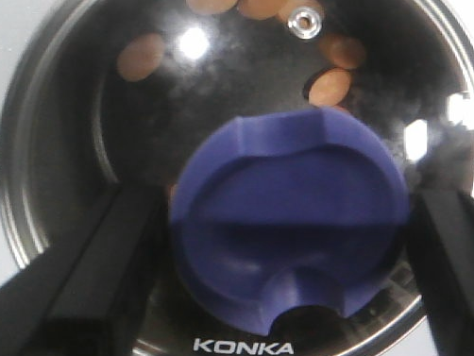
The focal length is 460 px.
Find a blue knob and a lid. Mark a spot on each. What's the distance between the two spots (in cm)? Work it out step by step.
Blue knob: at (290, 206), depth: about 11.4 cm
Lid: at (227, 16), depth: about 22.9 cm
Offset across the image: about 7.7 cm
Depth offset = 22.9 - 11.4 = 11.5 cm
Distance = sqrt(offset across the image^2 + depth offset^2) = sqrt(7.7^2 + 11.5^2) = 13.8 cm
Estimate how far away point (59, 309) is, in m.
0.07
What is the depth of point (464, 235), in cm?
9.2
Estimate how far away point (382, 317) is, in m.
0.18
